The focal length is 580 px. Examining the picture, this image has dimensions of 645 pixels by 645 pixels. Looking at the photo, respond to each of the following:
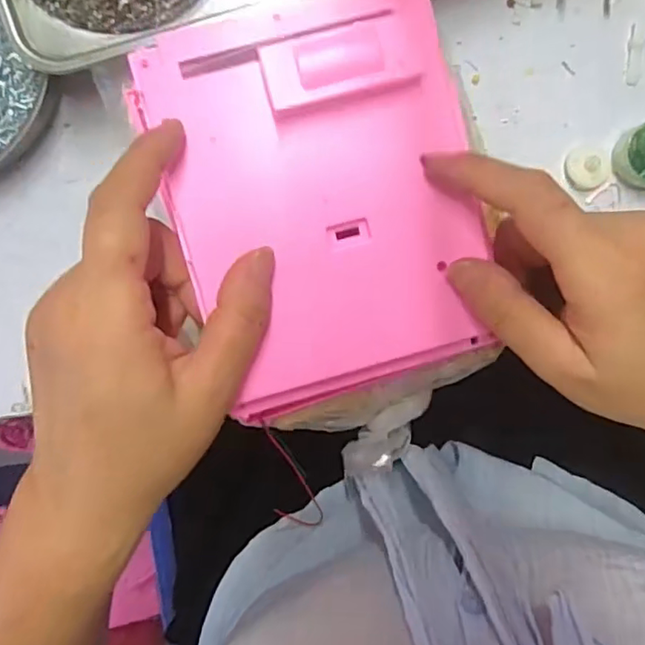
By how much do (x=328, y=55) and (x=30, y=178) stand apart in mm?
183

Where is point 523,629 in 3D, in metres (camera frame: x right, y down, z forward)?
(0.073, 0.110, 0.215)

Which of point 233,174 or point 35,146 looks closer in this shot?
point 233,174

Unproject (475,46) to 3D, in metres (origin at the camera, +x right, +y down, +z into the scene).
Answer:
(0.080, -0.144, 0.293)

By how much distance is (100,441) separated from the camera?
209 mm

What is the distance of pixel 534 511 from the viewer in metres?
0.310

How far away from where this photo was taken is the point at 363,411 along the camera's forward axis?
0.972 feet

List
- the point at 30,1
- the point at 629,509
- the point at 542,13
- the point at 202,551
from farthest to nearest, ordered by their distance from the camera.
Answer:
1. the point at 202,551
2. the point at 629,509
3. the point at 542,13
4. the point at 30,1

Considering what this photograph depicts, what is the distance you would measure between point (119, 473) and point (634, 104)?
0.993 feet

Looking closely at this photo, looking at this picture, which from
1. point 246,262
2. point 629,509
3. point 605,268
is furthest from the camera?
point 629,509

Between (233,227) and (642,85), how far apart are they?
9.06 inches

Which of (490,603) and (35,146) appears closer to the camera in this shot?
(490,603)

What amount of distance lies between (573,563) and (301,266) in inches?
6.58

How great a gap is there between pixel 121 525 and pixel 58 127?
7.90 inches

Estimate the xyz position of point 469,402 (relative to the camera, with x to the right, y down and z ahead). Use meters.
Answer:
(0.088, 0.048, 0.349)

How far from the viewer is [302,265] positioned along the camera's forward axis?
0.784 ft

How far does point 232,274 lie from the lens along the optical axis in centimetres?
22.2

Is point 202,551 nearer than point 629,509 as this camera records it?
No

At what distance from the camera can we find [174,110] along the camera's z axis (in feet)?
0.743

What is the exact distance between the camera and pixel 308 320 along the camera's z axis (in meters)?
0.244

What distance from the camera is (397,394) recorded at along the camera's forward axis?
0.930 ft

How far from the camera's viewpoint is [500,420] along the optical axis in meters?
0.357

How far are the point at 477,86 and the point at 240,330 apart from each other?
185 millimetres
